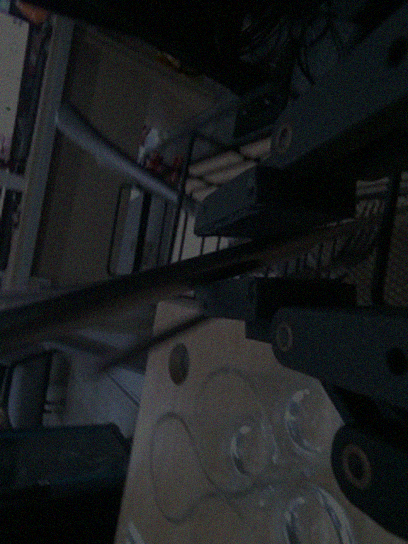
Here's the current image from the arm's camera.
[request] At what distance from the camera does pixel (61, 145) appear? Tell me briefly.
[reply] Pixel (61, 145) has a depth from the camera of 4.9 feet.
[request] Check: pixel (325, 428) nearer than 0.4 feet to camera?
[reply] No
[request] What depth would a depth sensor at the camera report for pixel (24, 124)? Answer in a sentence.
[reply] The distance from the camera to pixel (24, 124) comes out to 5.5 feet.
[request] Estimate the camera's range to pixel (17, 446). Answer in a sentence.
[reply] The distance from the camera to pixel (17, 446) comes out to 5.5 feet.
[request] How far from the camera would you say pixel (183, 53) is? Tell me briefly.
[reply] The image puts pixel (183, 53) at a depth of 4.2 feet.
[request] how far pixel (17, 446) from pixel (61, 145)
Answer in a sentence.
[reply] The actual distance between pixel (17, 446) and pixel (61, 145) is close to 4.4 feet.
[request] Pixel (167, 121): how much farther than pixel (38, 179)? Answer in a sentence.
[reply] The depth offset of pixel (167, 121) relative to pixel (38, 179) is 2.3 feet.
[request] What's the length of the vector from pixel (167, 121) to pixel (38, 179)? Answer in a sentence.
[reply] A straight line from pixel (167, 121) to pixel (38, 179) would be 3.2 feet long.
